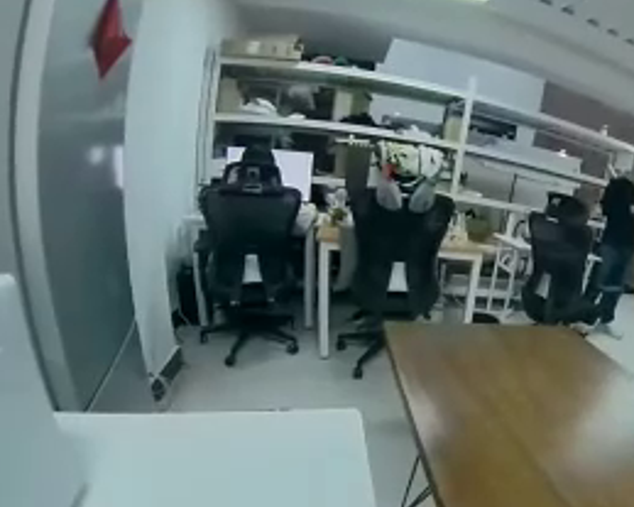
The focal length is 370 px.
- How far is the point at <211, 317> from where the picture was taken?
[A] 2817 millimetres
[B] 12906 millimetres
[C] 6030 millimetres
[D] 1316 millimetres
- A
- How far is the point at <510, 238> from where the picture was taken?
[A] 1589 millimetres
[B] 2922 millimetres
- B
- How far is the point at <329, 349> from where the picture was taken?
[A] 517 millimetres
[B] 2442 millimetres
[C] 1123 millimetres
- B
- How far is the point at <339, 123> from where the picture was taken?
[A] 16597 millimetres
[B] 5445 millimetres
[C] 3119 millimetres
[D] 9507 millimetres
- C
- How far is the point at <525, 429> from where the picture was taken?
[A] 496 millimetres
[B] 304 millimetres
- A
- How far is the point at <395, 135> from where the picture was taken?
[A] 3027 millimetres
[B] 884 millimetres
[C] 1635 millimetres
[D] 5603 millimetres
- A
